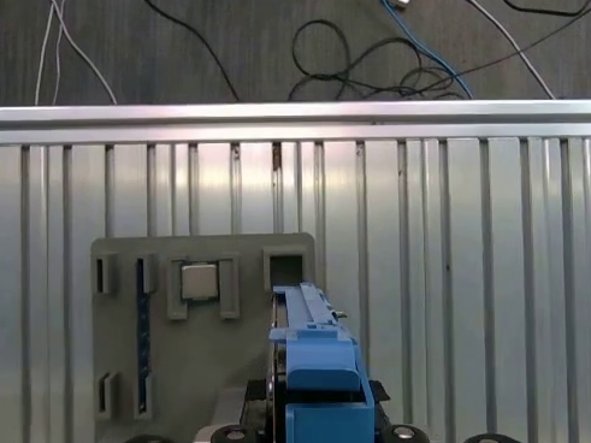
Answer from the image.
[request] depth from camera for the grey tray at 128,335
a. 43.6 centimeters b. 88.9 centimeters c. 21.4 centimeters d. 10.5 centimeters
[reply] a.
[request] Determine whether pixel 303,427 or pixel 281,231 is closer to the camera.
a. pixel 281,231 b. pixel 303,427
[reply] b.
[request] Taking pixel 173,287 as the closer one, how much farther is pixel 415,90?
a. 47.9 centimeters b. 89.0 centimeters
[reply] b.
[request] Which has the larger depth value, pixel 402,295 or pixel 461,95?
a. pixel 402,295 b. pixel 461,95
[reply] b.
